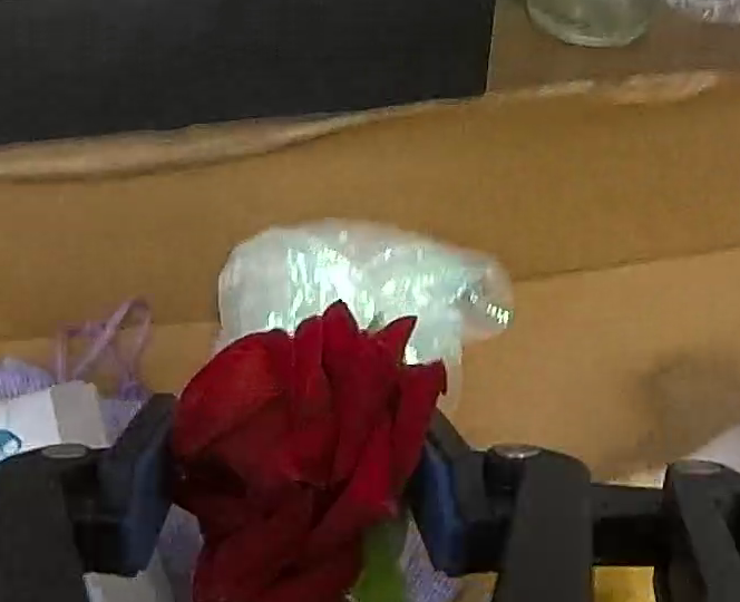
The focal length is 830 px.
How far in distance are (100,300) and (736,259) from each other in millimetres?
211

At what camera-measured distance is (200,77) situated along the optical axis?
30.6 cm

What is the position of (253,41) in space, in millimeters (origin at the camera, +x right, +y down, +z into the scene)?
(-43, -96, 298)

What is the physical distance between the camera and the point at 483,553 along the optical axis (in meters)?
0.10

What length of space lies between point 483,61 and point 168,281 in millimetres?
157

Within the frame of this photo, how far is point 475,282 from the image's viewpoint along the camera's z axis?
20.2 centimetres

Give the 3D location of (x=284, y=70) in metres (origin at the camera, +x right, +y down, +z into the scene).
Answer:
(-0.032, -0.088, 0.309)

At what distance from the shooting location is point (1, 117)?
0.30 meters

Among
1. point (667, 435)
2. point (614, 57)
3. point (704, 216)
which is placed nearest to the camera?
point (667, 435)

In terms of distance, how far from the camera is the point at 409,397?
0.13m

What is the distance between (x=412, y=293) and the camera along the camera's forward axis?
0.19 m

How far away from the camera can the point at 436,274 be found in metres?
0.20

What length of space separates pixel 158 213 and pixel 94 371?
50mm

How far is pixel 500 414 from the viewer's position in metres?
0.23

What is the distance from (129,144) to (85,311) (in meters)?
0.06

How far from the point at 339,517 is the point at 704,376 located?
165 mm

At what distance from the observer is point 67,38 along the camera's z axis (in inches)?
11.30

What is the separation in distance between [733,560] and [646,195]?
7.33 inches

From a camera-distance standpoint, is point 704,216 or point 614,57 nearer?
point 704,216

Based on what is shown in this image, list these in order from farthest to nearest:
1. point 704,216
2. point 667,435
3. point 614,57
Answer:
point 614,57 → point 704,216 → point 667,435

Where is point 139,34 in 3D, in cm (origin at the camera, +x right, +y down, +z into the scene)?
(-8.5, -9.9, 29.0)
